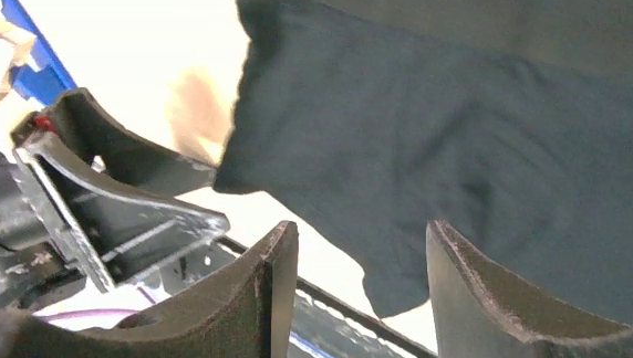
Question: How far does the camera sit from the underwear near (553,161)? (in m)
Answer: 0.221 m

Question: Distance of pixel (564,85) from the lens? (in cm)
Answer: 20.3 cm

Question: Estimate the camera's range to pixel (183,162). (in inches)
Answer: 15.4 in

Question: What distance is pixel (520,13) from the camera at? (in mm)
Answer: 201 mm

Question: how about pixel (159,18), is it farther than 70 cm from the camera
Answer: No

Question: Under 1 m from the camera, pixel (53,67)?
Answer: Yes

